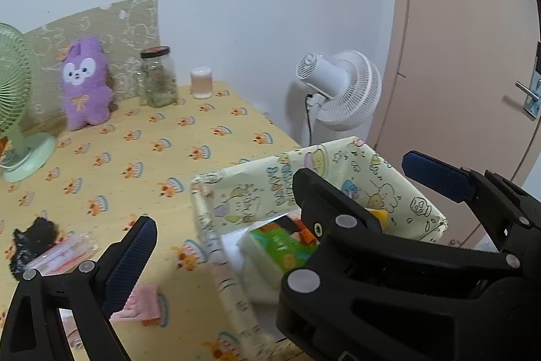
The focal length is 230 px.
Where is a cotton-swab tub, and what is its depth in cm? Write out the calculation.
Pixel: (201, 82)
Edge pixels: (200, 67), (202, 99)
Apparent size = sqrt((202 - 200)**2 + (99 - 67)**2) = 32 px
Physical size ~ 8.1 cm
Distance = focal length * physical size / apparent size = 230 * 8.1 / 32 = 58.2 cm
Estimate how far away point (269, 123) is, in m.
0.465
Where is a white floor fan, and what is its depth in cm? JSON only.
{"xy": [344, 92], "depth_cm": 65.9}
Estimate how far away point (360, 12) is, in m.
0.756
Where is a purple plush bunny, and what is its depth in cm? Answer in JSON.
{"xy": [85, 84], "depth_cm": 41.8}
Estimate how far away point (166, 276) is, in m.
0.212
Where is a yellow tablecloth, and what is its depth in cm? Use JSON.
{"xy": [166, 155], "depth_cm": 37.8}
